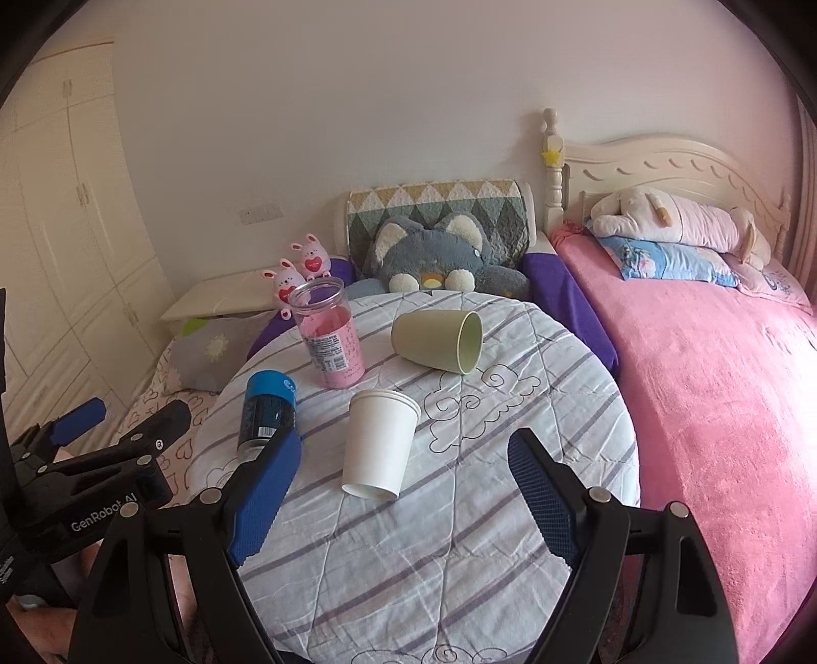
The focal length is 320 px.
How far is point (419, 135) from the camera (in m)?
1.05
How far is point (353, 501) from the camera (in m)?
0.28
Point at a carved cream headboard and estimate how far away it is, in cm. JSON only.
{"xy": [566, 190], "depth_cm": 103.7}
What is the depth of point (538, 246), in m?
1.04
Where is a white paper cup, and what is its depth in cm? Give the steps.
Pixel: (384, 418)
Opposite edges: (347, 441), (411, 447)
Size in pixels = √((411 − 347)² + (447 − 441)²) = 64 px
True size ≈ 6.1 cm
Distance = focal length × true size / size in pixels = 320 × 6.1 / 64 = 30.5 cm
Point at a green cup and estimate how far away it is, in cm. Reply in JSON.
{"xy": [443, 339], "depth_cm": 36.9}
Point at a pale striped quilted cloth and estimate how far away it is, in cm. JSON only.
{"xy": [447, 572], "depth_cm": 21.5}
